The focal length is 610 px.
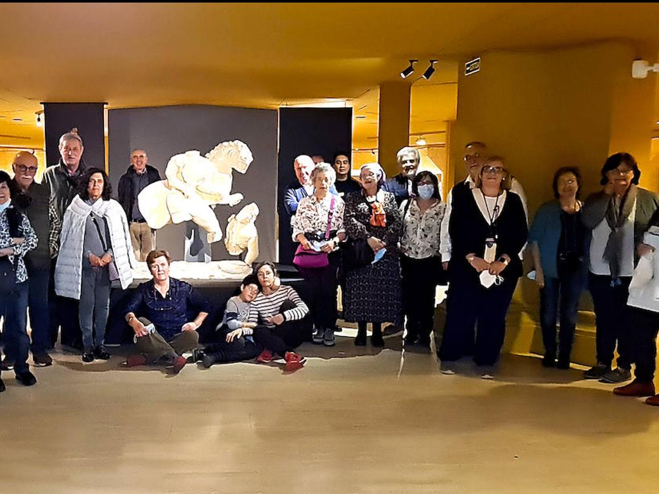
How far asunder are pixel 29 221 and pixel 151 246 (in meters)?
1.82

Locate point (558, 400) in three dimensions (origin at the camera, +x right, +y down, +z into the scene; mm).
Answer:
(1278, 855, 3413)

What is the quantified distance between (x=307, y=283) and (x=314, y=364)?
2.38ft

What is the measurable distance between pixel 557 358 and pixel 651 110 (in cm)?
188

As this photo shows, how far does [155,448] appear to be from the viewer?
2.69 m

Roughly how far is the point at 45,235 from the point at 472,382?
280 centimetres

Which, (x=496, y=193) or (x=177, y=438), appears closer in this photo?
(x=177, y=438)

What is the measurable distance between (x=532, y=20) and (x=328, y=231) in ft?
7.20

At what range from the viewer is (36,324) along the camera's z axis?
3901 millimetres

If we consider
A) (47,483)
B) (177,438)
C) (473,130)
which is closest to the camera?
(47,483)

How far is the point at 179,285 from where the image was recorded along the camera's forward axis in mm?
4121

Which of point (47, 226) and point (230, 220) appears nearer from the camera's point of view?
point (47, 226)

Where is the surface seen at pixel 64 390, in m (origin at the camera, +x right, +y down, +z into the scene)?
(-1.51, 0.82, 3.45)

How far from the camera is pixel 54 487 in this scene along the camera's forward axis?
2.31m

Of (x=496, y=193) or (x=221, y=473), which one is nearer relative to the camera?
(x=221, y=473)

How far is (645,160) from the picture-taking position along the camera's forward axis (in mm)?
4281

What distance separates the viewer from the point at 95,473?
2.44 meters

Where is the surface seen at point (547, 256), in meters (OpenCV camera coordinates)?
(1.38, 0.06, 3.87)

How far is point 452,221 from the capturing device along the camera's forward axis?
379 cm

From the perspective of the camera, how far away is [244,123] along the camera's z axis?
5949 mm

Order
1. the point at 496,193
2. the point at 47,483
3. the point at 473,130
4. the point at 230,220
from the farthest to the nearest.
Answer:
the point at 230,220 > the point at 473,130 > the point at 496,193 > the point at 47,483

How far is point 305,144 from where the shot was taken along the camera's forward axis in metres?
5.93

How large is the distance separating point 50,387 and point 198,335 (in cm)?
105
